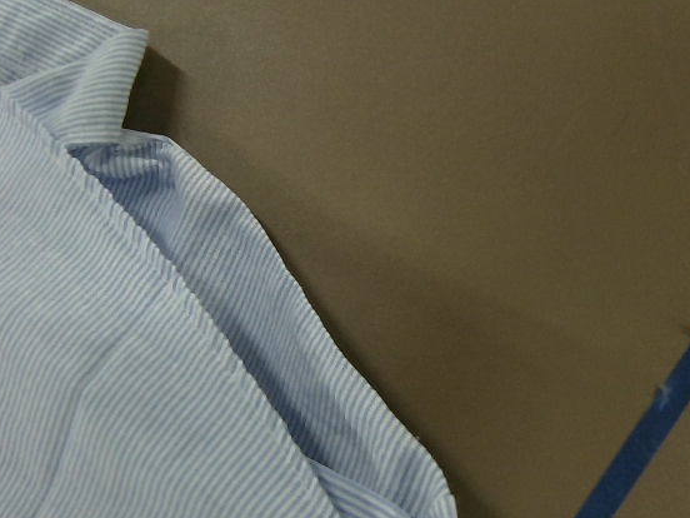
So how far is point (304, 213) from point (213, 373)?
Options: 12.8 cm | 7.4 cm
7.4 cm
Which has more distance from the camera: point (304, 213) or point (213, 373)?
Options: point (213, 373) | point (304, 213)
point (304, 213)
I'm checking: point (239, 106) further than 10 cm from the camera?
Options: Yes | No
Yes
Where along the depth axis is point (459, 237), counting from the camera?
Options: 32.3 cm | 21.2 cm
21.2 cm
